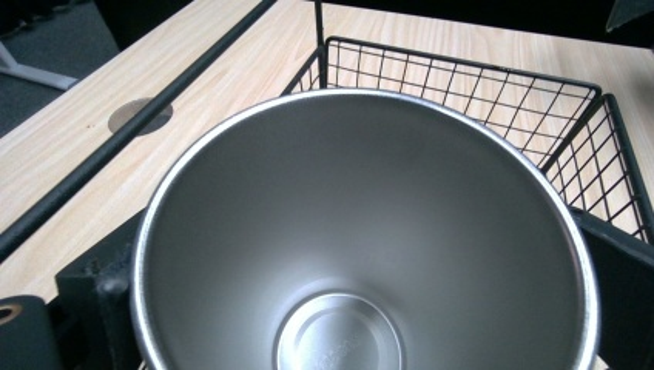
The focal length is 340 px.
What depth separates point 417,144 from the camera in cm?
9.8

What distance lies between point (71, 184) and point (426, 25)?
15.01 inches

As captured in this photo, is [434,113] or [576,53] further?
[576,53]

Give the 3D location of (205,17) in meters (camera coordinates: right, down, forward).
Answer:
(-0.139, -0.192, 0.382)

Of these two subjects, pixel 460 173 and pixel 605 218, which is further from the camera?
pixel 605 218

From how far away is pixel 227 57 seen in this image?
0.328 m

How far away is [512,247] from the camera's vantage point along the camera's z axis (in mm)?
81

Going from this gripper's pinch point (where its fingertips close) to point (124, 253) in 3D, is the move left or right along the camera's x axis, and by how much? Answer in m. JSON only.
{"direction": "left", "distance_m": 0.046}

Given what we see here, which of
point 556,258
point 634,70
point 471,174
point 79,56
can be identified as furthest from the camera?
point 79,56

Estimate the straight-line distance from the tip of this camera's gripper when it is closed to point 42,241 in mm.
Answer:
201

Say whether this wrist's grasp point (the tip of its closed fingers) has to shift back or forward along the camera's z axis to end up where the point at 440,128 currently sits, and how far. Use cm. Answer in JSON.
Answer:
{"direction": "back", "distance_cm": 2.5}

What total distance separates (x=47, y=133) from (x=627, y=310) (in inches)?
13.59

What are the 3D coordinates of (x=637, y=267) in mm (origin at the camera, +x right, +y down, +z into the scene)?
(57, 15, 61)

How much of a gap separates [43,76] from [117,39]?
514 millimetres

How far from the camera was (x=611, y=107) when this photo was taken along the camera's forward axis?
149mm

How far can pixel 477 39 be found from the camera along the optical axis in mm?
349

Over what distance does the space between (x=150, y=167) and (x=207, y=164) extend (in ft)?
0.621

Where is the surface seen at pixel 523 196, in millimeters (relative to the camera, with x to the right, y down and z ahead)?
(43, 3, 74)

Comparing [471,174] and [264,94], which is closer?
[471,174]

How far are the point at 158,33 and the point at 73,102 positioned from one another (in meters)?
0.126

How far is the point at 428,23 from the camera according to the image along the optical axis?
37.0 centimetres

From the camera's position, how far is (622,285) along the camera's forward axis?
0.063 m

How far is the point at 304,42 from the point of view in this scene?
0.345 m

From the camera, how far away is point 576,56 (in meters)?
0.327

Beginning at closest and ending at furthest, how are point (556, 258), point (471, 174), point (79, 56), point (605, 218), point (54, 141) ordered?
point (556, 258) < point (471, 174) < point (605, 218) < point (54, 141) < point (79, 56)

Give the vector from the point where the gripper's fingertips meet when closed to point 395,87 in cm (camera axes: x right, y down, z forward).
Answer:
(5.0, -9.3, 18.0)

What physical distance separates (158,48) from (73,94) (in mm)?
93
